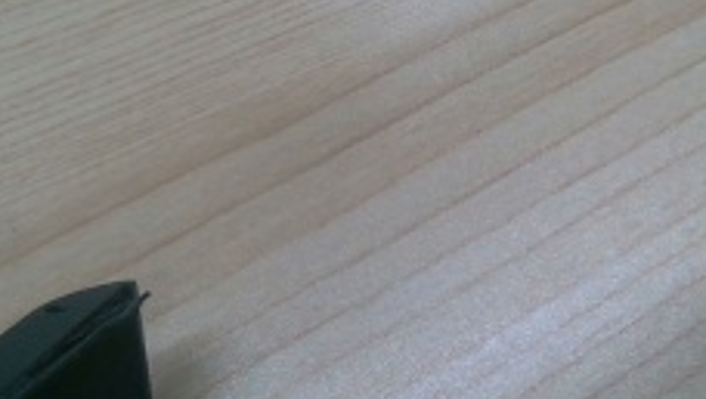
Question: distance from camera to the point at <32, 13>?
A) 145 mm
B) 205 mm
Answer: A

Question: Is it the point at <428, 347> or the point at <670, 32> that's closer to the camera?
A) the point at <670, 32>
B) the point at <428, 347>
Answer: B

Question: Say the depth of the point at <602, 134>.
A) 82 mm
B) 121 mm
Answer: B

